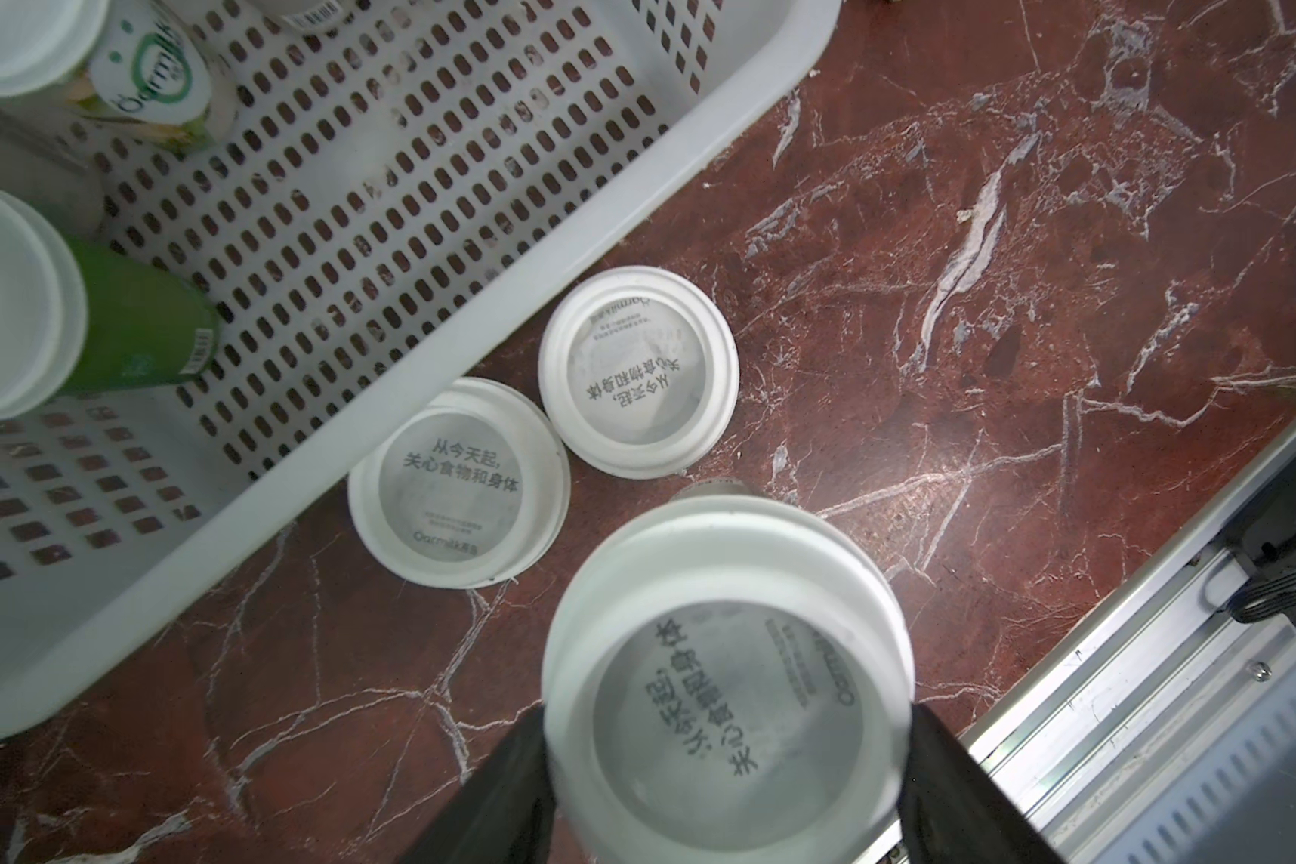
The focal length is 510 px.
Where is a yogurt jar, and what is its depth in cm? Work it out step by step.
Pixel: (731, 692)
Edge pixels: (541, 693), (914, 693)
Apparent size = 914 - 541 = 373 px
Real size ≈ 6.3 cm
Distance from the camera = focal length × real size / apparent size = 510 × 6.3 / 373 = 8.6 cm
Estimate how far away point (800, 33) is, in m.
0.15
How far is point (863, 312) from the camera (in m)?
0.26
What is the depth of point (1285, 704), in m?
0.28
